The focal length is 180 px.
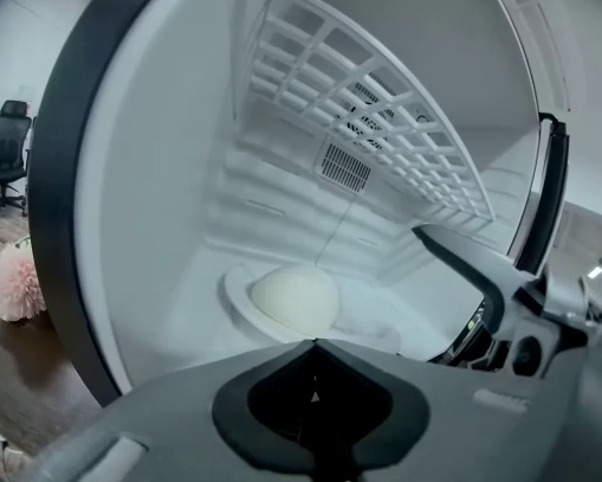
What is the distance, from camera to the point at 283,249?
0.289 m

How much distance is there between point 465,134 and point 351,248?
33.1 centimetres

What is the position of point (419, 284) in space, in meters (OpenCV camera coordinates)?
(0.220, 0.080, 0.284)

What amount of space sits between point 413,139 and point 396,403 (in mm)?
406

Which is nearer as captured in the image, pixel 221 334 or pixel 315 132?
pixel 221 334

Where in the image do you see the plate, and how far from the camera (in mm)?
(234, 293), 171 mm

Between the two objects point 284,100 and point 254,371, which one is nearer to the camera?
point 254,371

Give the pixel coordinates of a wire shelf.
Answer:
(381, 129)

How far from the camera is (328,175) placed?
0.270 meters

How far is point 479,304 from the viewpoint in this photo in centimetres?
18.8

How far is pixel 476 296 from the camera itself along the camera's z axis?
0.195 meters

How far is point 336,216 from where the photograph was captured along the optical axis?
0.299 meters

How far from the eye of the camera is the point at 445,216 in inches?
10.50

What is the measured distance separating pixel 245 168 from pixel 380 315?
0.281 meters

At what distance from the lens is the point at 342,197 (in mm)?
291

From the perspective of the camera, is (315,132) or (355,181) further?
(355,181)

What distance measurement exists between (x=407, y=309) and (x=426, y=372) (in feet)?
0.880

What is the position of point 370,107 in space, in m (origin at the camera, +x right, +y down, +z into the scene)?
(0.058, -0.117, 0.129)

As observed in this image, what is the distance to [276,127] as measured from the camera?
220 millimetres
